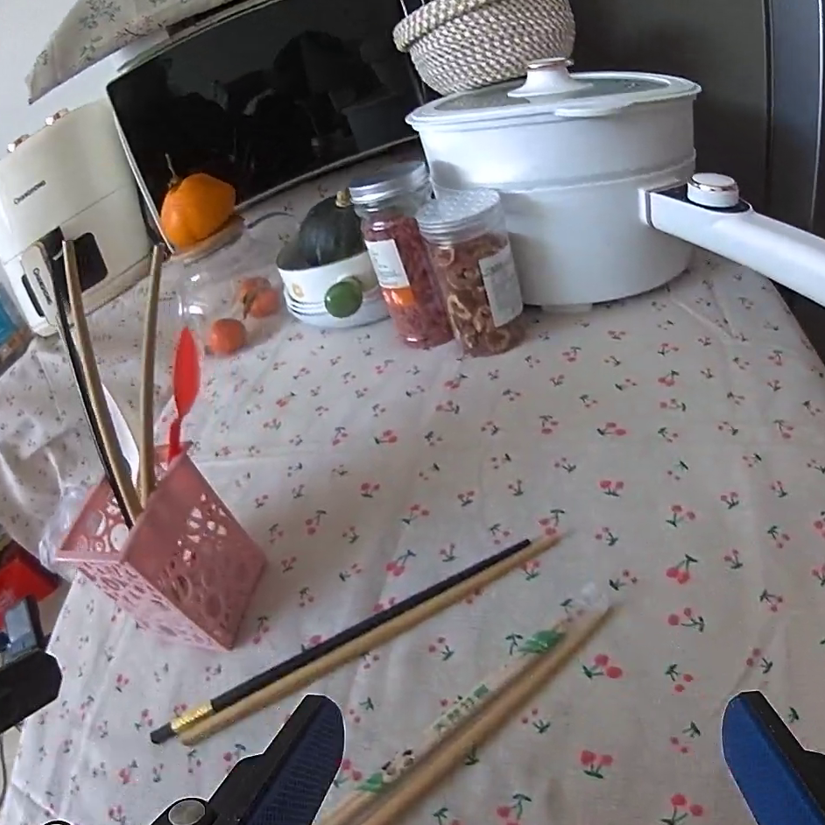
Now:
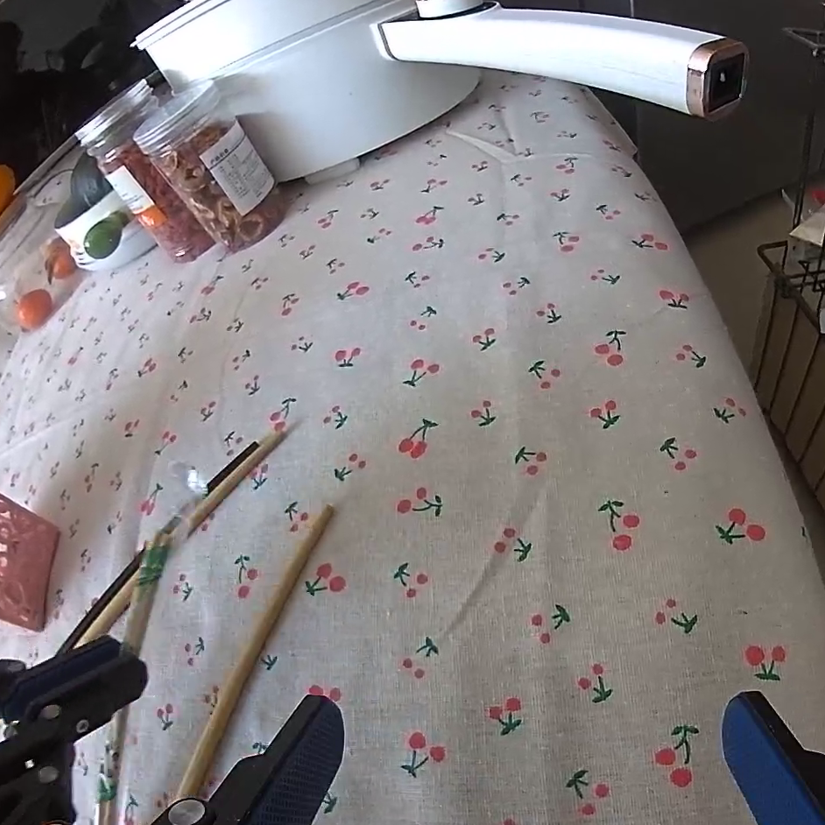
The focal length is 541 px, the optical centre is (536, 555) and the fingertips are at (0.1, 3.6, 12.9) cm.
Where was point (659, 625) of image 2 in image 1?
out of view
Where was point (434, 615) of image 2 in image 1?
[698, 706]
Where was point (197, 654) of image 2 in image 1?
[456, 710]
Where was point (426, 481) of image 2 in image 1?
[691, 603]
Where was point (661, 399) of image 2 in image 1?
out of view
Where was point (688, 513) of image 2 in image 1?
out of view
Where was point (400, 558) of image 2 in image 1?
[670, 660]
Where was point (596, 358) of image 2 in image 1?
[814, 531]
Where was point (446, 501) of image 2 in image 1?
[707, 622]
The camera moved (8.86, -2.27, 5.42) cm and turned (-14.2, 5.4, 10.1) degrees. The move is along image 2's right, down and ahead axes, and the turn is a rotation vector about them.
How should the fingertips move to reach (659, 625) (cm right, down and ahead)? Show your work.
In image 1: out of view, so can't triangulate
Depth by eye ≈ 16.3 cm
Right of the camera = (x - centre x) * depth / focal length = (659 - 536) * 16.3 / 541 = 3.7 cm
Down from the camera = (y - centre y) * depth / focal length = (625 - 555) * 16.3 / 541 = 2.1 cm
Offset = (right, down, depth) - fingertips = (3.7, 2.1, 16.3) - (0.1, 3.6, 12.9) = (3.6, -1.5, 3.4) cm
Between the fingers? no
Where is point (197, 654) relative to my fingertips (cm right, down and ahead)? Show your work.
In image 1: (456, 710)
Lens distortion: too large to triangulate
Depth by eye ≈ 18.9 cm
Right of the camera ≈ -14.0 cm
Down from the camera ≈ 4.1 cm
Offset = (right, down, depth) - fingertips = (-14.0, 4.1, 18.9) - (0.1, 3.6, 12.9) = (-14.1, 0.5, 6.0) cm
Between the fingers? no
